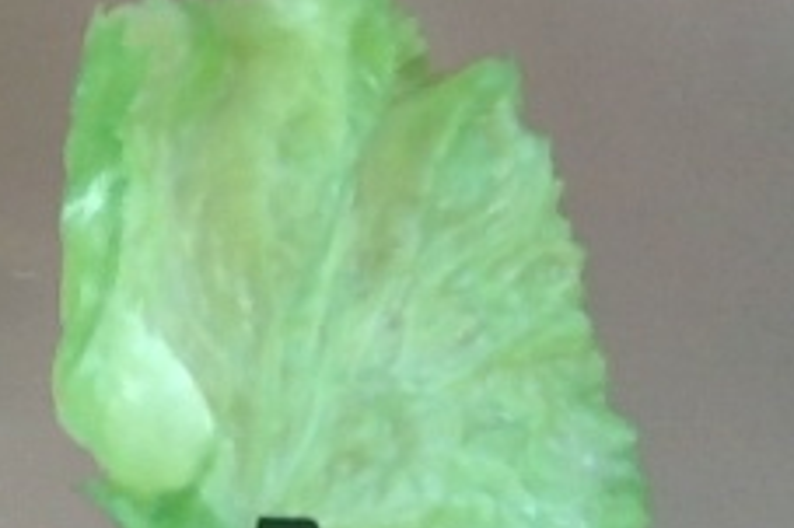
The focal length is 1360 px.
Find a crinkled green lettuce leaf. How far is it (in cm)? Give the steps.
Position in the image: (323, 260)
Edge pixels: (59, 413), (577, 254)
Size in pixels = sqrt((577 - 59)^2 + (413 - 254)^2) = 542 px
True size ≈ 6.7 cm
Depth = focal length * true size / size in pixels = 1360 * 6.7 / 542 = 16.8 cm
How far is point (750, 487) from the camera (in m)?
0.393
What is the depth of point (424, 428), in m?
0.162
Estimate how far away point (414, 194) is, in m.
0.168
